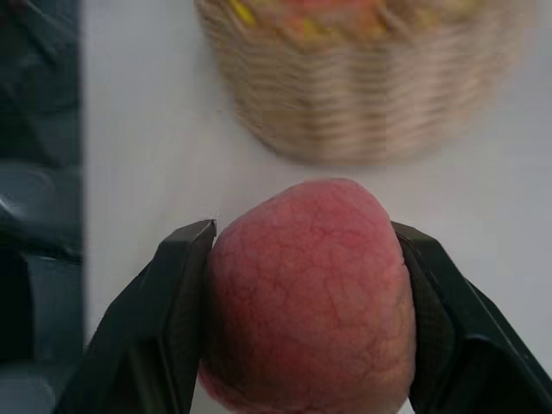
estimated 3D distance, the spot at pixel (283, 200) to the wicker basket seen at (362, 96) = 91 millimeters.
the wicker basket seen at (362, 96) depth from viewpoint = 149 millimeters.
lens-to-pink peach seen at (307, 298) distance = 63 millimeters.
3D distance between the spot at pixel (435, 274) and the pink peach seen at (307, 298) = 26 millimeters.
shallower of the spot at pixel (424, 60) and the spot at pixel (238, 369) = The spot at pixel (238, 369).
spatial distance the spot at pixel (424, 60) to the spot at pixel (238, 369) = 135 millimeters.
